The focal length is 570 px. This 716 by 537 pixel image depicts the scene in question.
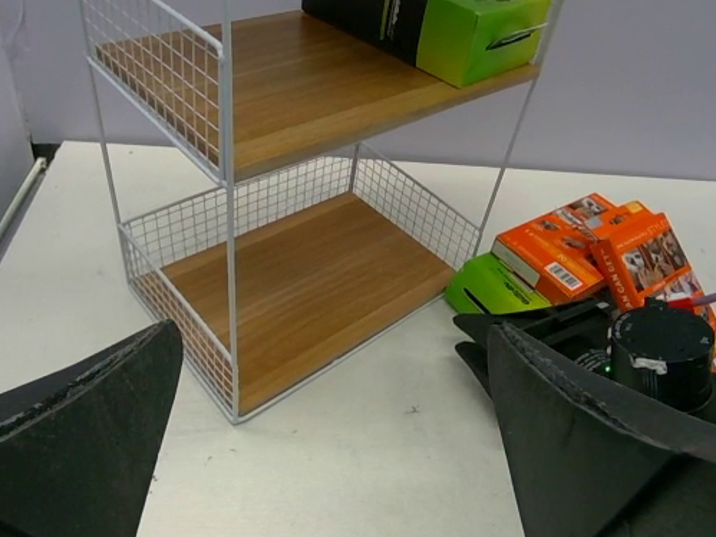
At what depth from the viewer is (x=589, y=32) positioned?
0.703 m

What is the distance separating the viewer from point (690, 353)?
12.55 inches

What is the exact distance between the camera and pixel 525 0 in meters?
0.414

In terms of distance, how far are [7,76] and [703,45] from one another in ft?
2.852

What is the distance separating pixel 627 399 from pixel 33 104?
2.566 feet

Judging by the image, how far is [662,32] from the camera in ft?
2.333

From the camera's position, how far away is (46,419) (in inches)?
3.36

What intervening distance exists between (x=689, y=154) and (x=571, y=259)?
0.438m

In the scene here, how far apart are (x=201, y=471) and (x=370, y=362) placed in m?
0.181

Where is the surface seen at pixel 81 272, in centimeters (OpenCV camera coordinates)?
(-28.1, 0.4, 56.9)

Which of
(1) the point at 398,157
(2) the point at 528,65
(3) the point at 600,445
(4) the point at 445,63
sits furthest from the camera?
(1) the point at 398,157

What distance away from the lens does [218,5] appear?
646mm

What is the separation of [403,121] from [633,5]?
0.483 m

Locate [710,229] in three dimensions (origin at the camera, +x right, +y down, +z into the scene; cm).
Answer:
(49.3, -5.5, 78.3)

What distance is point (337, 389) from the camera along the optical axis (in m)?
0.509

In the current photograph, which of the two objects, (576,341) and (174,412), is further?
(174,412)

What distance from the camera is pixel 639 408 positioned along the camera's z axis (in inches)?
3.51

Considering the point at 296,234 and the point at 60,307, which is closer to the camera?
the point at 60,307

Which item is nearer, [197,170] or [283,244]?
[283,244]

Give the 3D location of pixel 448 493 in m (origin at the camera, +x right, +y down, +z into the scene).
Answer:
(0.072, 0.179, 0.450)

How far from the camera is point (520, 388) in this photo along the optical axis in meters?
0.124

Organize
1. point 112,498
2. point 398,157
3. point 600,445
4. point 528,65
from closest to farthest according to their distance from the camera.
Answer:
point 600,445
point 112,498
point 528,65
point 398,157

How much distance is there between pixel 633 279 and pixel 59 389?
1.759ft
